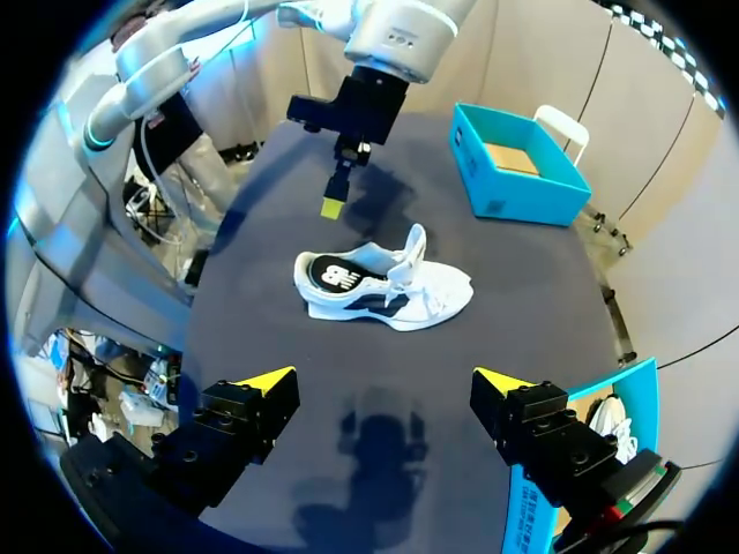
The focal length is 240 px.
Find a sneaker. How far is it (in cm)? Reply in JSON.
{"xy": [386, 293], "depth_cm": 34.9}
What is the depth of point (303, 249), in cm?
48.0
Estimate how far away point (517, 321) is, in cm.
41.3
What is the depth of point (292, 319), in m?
0.414
